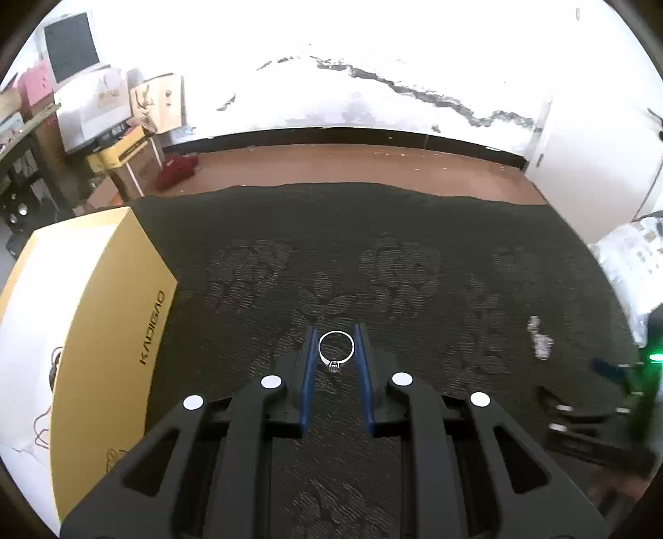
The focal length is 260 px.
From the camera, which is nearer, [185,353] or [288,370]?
[288,370]

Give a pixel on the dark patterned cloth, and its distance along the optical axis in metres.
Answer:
(414, 232), 0.291 metres

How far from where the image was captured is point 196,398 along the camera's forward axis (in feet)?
0.219

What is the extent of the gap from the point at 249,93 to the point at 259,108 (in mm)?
113

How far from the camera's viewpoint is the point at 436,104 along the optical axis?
1137 millimetres

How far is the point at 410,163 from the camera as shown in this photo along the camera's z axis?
1.262 meters

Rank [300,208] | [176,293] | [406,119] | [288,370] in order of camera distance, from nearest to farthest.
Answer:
[288,370] → [176,293] → [300,208] → [406,119]

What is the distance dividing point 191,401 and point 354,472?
0.481 feet

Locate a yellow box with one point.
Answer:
(104, 324)

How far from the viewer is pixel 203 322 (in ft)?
0.711

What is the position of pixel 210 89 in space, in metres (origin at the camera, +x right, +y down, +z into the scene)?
(-0.677, -1.001, 1.037)

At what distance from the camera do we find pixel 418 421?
2.34 inches

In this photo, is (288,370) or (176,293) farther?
(176,293)

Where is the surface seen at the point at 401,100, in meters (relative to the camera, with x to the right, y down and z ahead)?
(0.381, -0.929, 1.145)

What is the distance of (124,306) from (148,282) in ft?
0.131

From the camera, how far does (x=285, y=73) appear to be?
102.4 cm

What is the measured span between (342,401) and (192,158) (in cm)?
148.8

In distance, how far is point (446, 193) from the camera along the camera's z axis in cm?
111.6

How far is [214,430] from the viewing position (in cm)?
6.1

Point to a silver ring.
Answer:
[336,347]
